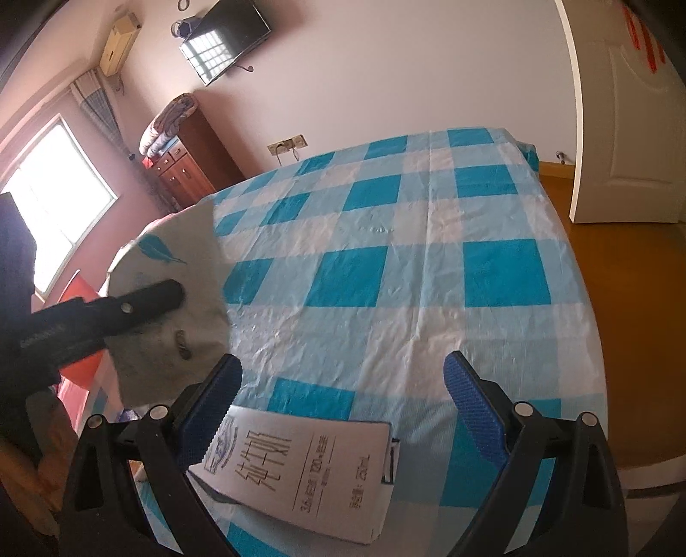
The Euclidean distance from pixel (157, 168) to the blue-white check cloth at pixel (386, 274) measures 2803 millimeters.
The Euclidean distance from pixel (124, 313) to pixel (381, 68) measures 1384 millimeters.
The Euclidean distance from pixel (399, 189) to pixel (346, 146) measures 1414 millimeters.
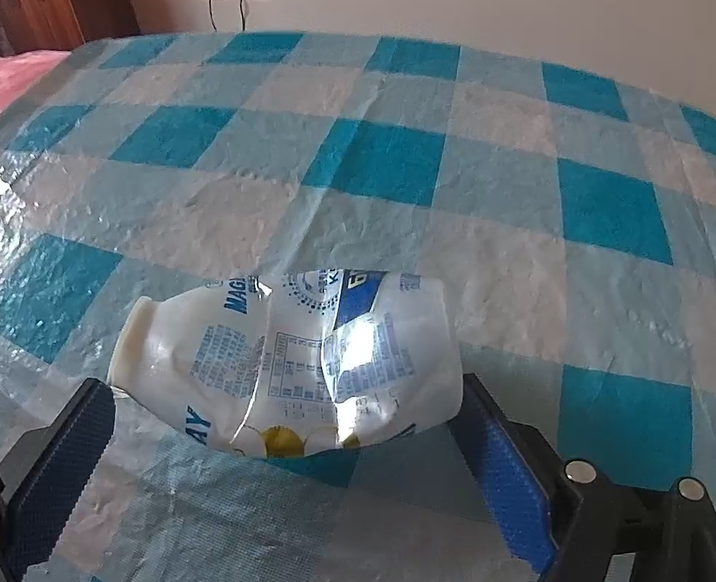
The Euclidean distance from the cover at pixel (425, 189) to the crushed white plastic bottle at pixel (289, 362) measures 106 millimeters.
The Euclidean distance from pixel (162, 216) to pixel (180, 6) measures 1830 millimeters.
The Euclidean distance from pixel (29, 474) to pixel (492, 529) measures 113 millimeters.
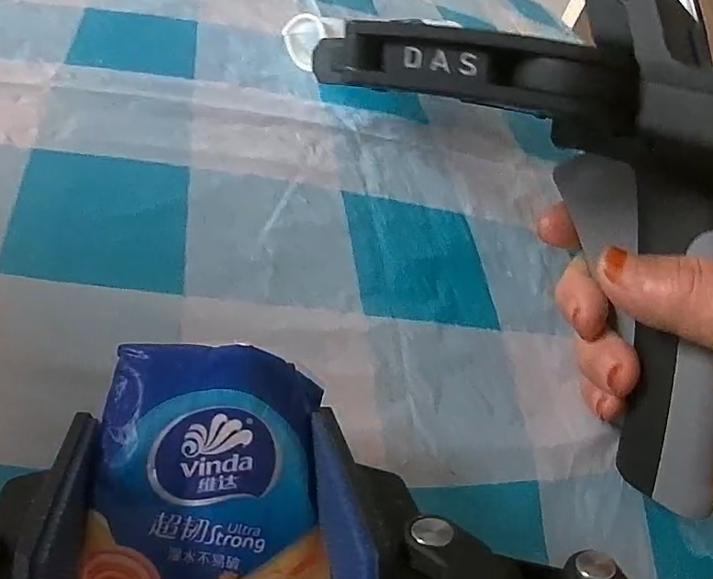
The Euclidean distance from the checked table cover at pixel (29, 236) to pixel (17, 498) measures 99 millimeters.
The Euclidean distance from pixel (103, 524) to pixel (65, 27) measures 225 millimeters.
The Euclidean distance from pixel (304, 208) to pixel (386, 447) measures 88 millimeters.
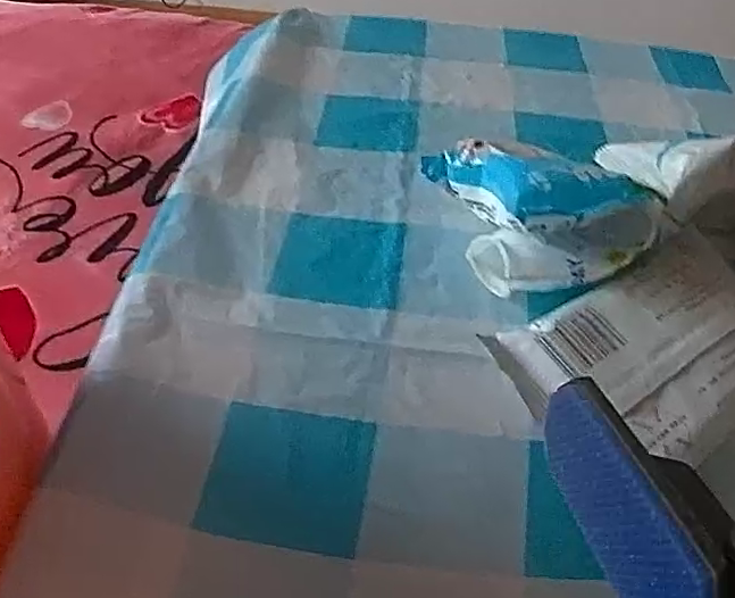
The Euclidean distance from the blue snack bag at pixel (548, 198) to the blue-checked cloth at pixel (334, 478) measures 135 millimeters.
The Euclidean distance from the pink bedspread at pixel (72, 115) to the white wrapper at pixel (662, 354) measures 551 millimeters.
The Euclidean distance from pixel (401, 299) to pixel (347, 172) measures 92 millimeters.
